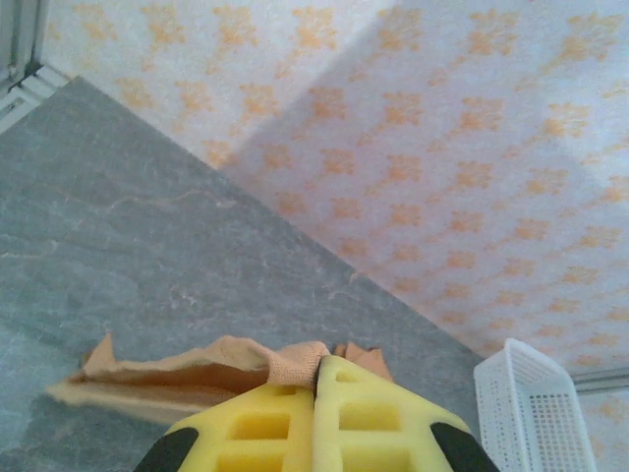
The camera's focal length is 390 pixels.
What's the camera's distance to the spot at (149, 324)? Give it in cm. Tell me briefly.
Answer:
The range from the camera to the spot at (149, 324) is 47.1 centimetres.
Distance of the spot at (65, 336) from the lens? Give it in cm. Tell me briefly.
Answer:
Looking through the camera, the spot at (65, 336) is about 41.3 centimetres away.
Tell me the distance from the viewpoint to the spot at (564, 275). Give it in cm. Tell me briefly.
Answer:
From where the picture was taken, the spot at (564, 275) is about 64.1 centimetres away.
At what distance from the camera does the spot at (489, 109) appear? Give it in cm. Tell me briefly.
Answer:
Measured from the camera, the spot at (489, 109) is 45.7 centimetres away.
